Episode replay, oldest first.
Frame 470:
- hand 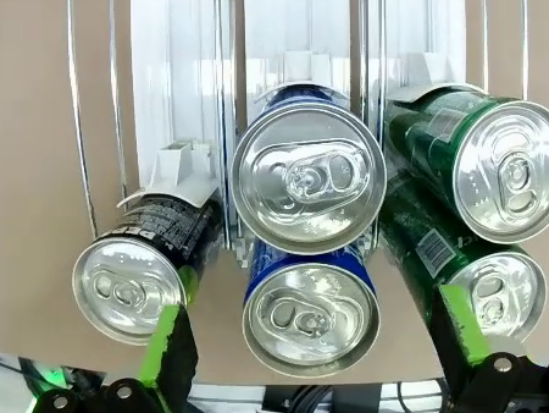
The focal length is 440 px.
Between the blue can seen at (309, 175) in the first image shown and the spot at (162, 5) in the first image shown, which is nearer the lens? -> the blue can seen at (309, 175) in the first image shown
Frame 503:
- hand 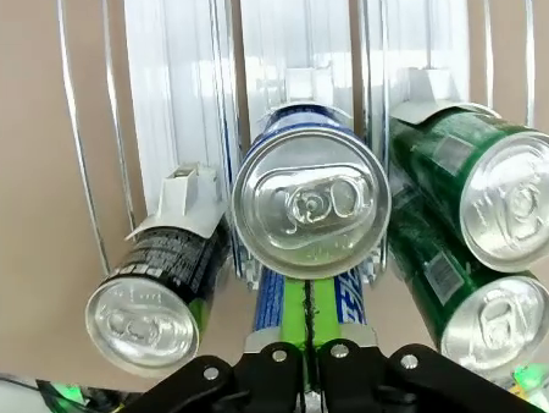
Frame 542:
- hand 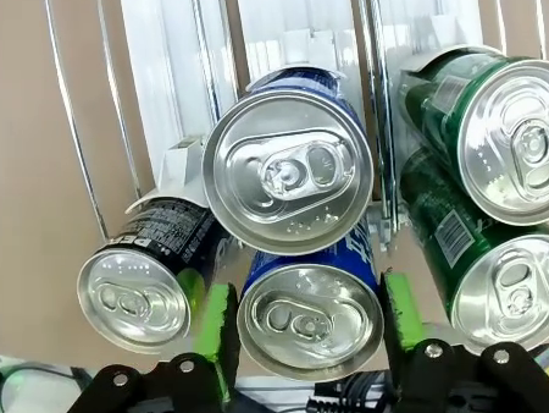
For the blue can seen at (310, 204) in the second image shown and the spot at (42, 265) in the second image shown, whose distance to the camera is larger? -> the spot at (42, 265) in the second image shown
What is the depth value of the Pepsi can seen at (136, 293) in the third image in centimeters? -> 17.1 centimeters
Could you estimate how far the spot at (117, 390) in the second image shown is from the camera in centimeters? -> 35.3 centimeters
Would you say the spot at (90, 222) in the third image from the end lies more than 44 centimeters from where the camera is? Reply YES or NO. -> NO
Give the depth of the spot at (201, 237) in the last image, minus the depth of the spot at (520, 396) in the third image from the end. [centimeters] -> 11.2 centimeters
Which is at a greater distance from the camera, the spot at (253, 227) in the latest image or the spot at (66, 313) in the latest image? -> the spot at (66, 313) in the latest image
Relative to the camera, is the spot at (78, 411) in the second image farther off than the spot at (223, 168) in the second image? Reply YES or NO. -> YES
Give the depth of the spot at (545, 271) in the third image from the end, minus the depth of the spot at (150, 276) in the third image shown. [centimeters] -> 13.7 centimeters
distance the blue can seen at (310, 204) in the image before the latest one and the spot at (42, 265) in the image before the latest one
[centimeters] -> 26.6 centimeters
